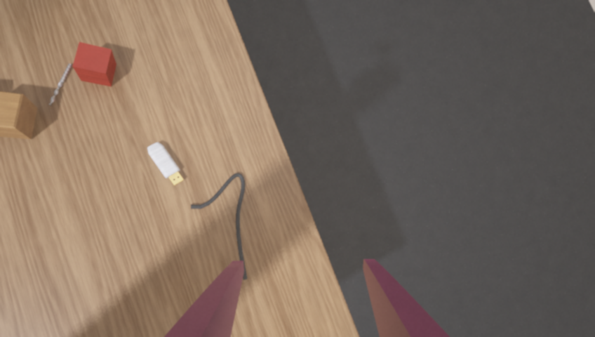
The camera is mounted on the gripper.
**Question:** whether the point at (307,200) is farther from the viewer than the point at (114,308)
(1) No (2) Yes
**Answer:** 2

**Question:** Please tell me the depth of the cube near (95,64) as seen from the camera.
(1) 50 centimetres (2) 33 centimetres (3) 21 centimetres
**Answer:** 2

**Question:** Check whether the distance from the camera to the USB stick near (165,163) exceeds 16 centimetres.
(1) Yes (2) No
**Answer:** 1

**Question:** Judging from the image, how far is the cube near (95,64) from the USB stick near (165,163)?
(1) 13 centimetres (2) 4 centimetres (3) 8 centimetres
**Answer:** 1

**Question:** Identify whichever of the point at (311,168) and the point at (196,174) lies farther from the camera.
(1) the point at (196,174) (2) the point at (311,168)
**Answer:** 2

**Question:** Taking 24 centimetres as the threshold, is the point at (221,177) beyond it from the camera?
(1) Yes (2) No
**Answer:** 1

**Question:** Is the point at (160,67) nearer to the point the photo was taken from than the point at (140,309)?
(1) No (2) Yes
**Answer:** 1

